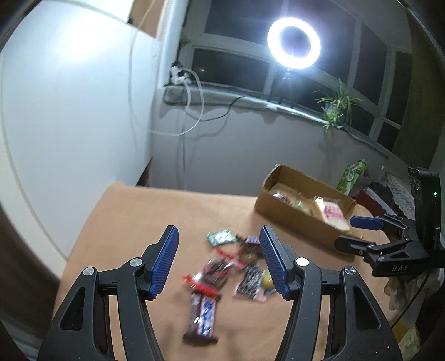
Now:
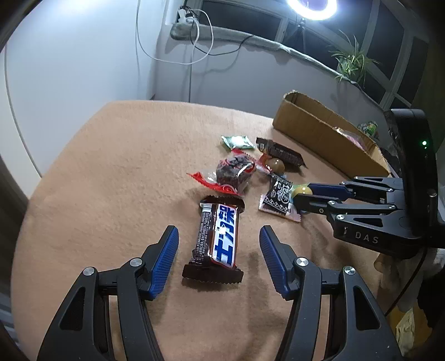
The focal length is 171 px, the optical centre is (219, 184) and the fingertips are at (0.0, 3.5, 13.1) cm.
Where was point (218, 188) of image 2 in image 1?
[202, 288]
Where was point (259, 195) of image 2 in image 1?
[235, 285]
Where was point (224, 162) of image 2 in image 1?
[206, 268]
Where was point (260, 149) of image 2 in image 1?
[238, 244]
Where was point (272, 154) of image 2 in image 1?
[247, 250]
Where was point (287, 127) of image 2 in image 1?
[266, 210]
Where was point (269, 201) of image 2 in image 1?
[241, 289]
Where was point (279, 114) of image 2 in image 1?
[259, 201]
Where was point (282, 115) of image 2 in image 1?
[262, 201]
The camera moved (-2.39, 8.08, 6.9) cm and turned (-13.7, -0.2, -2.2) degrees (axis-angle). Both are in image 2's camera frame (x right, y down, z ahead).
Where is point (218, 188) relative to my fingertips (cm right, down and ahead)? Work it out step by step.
Match in image 1: (202, 288)
Lens distortion: too large to triangulate
Depth ≈ 14.5 cm
Right of the camera = (x - centre x) · depth / focal length = (218 - 219) · 14.5 / 171 = -0.1 cm
Down from the camera = (y - centre y) · depth / focal length = (188 - 184) · 14.5 / 171 = 0.3 cm
Offset = (right, down, depth) - fingertips = (-0.1, 0.3, 14.5) - (0.0, 3.5, 13.1) = (-0.1, -3.2, 1.4) cm
Between the fingers? no
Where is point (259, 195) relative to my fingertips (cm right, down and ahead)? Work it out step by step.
Match in image 1: (235, 285)
Lens distortion: too large to triangulate
Depth ≈ 18.2 cm
Right of the camera = (x - centre x) · depth / focal length = (259 - 219) · 18.2 / 171 = 4.3 cm
Down from the camera = (y - centre y) · depth / focal length = (195 - 184) · 18.2 / 171 = 1.2 cm
Offset = (right, down, depth) - fingertips = (4.3, 1.2, 18.2) - (0.0, 3.5, 13.1) = (4.3, -2.3, 5.1) cm
Between the fingers? no
